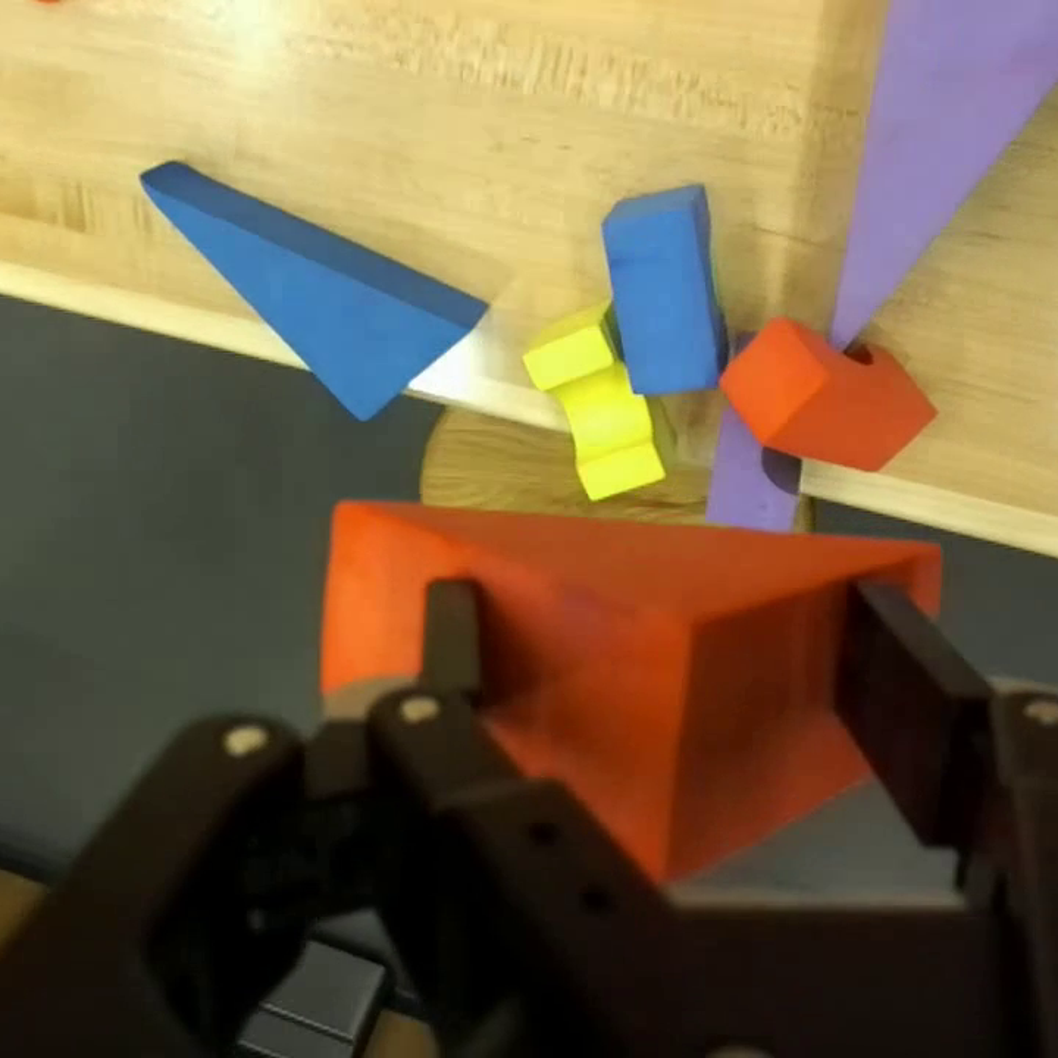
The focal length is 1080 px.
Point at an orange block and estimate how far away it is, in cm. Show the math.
Pixel: (832, 406)
Endpoints: (807, 457), (843, 353)
Size in the image = √((843 - 807)² + (457 - 353)²) = 110 px
Real size ≈ 4.2 cm
Distance from the camera = focal length · real size / size in the image = 1080 · 4.2 / 110 = 41.2 cm
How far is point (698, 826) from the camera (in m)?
0.14
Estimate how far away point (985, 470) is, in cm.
47.1
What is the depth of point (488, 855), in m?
0.09
